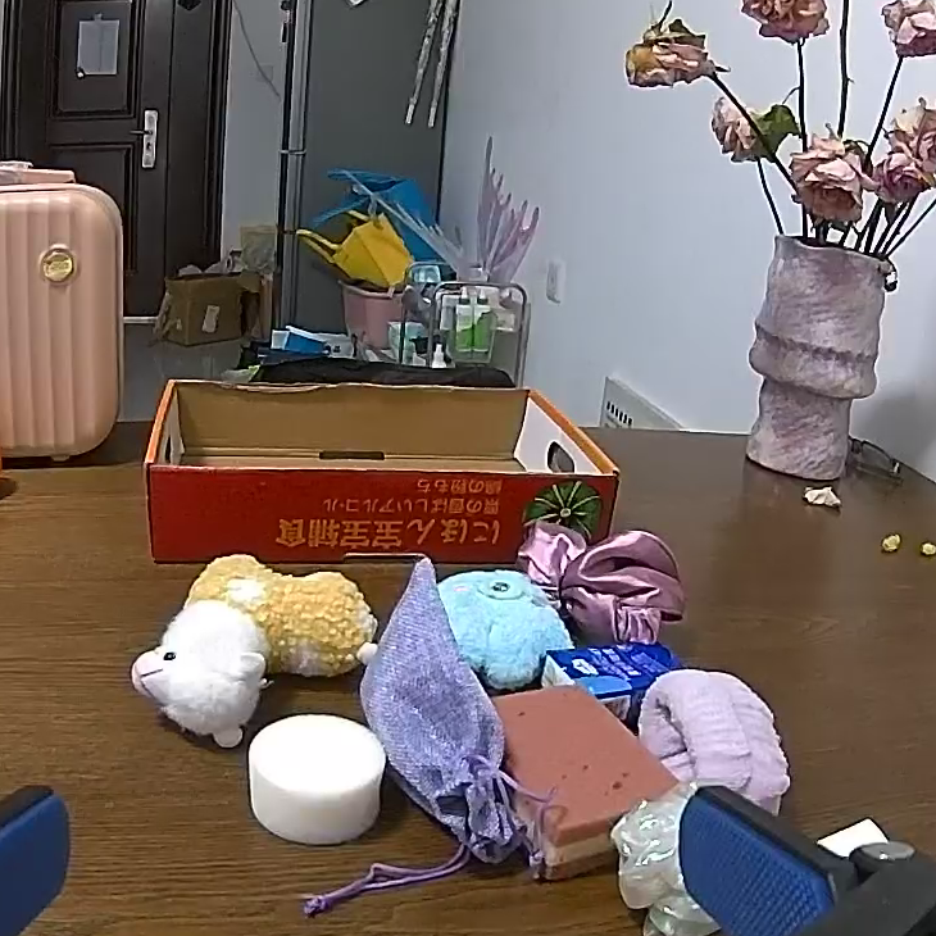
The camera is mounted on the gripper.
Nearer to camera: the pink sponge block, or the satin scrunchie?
the pink sponge block
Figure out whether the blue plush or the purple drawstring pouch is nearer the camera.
the purple drawstring pouch
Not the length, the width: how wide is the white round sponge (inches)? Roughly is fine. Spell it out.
two inches
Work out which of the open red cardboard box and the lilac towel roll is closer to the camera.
the lilac towel roll
